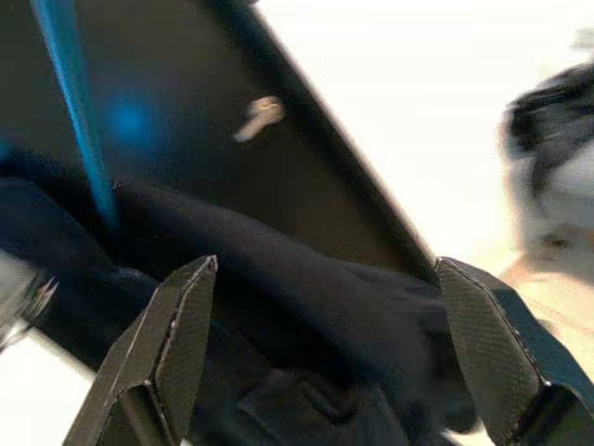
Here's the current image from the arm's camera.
Is it pixel x=170, y=345 or pixel x=259, y=24 that's closer to the camera?
pixel x=170, y=345
In this picture, how far from the camera is pixel x=250, y=110 in millimetres? Roughly is fine. Don't use digits.
nine hundred sixty-four millimetres
i need the depth for pixel x=522, y=400
Use millimetres. Roughly is fine. Don't use digits.
seventy-one millimetres
Now determine: pixel x=173, y=318 or pixel x=278, y=60, which is farther from the camera?
pixel x=278, y=60
How much distance lies between pixel x=259, y=24 and pixel x=522, y=400, point to point in millimetres? Roughly is fine. Don't use digits.
nine hundred nine millimetres
From where this photo was taken, how far away is pixel x=187, y=364 in millimetres? Roughly is fine. Don't use digits.
seventy-nine millimetres
